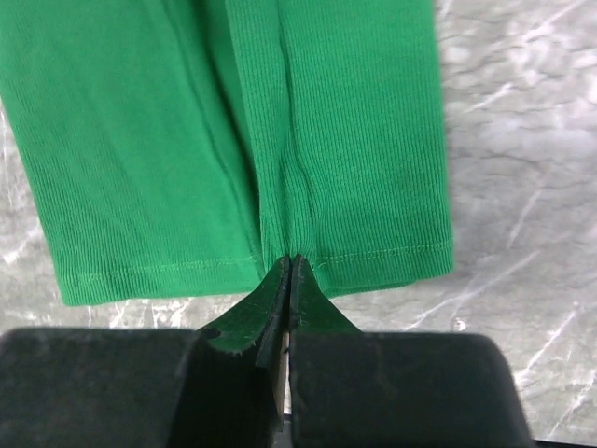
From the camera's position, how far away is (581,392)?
0.654 feet

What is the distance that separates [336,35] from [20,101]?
152mm

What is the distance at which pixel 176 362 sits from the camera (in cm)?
3.3

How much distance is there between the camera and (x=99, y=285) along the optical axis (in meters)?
0.190

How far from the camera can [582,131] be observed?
0.520 ft

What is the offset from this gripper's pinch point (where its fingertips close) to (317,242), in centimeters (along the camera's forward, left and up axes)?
(2.5, -1.1, 0.9)

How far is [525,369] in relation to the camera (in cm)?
19.9

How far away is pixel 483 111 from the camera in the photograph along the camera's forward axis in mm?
161

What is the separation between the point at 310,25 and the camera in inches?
6.08

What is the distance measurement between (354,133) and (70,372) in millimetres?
148

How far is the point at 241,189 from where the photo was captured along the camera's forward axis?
173 mm

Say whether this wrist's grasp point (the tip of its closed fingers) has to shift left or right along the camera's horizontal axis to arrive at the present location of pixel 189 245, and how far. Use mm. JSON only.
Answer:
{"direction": "left", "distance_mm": 54}

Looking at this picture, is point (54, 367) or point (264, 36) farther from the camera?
point (264, 36)

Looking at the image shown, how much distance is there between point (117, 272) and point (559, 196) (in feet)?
0.724

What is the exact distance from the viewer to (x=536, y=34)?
149mm

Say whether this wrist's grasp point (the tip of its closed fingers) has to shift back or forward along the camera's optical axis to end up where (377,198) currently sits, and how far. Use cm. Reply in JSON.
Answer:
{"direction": "forward", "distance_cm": 2.0}

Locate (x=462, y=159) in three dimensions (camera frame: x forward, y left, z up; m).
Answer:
(0.168, -0.072, 0.029)

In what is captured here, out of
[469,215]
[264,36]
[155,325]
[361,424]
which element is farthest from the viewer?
[155,325]

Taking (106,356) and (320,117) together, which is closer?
(106,356)

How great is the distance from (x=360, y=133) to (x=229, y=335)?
0.379ft

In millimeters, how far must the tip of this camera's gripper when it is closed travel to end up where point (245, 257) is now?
44

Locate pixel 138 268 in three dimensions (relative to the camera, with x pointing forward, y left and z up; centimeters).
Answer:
(19.2, 8.8, -2.4)

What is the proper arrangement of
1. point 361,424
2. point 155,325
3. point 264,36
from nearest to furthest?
1. point 361,424
2. point 264,36
3. point 155,325

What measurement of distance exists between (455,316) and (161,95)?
183 mm

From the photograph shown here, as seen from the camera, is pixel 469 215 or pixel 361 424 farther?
pixel 469 215

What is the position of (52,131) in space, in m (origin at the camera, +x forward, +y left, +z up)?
(0.178, 0.124, 0.045)

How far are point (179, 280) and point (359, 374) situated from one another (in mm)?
178
